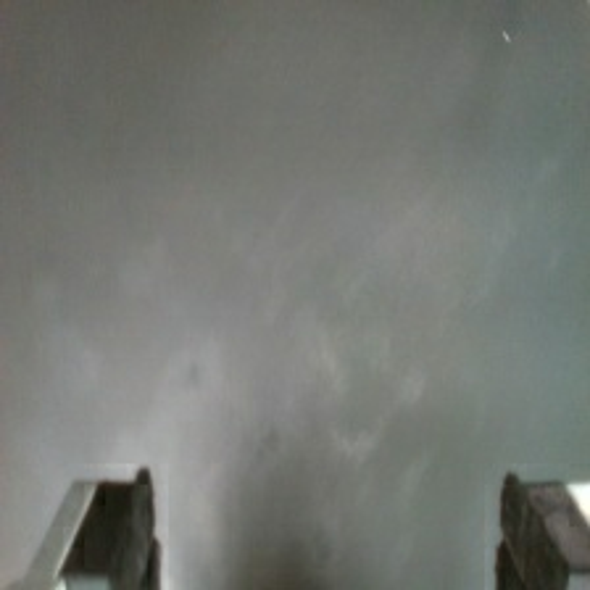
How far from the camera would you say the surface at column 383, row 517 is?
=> The depth is 8.2 inches.
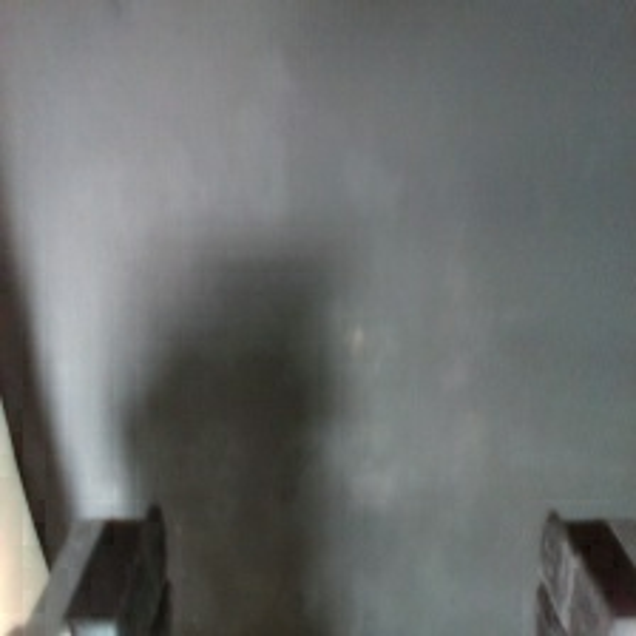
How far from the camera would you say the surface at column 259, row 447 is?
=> The depth is 6.1 inches.
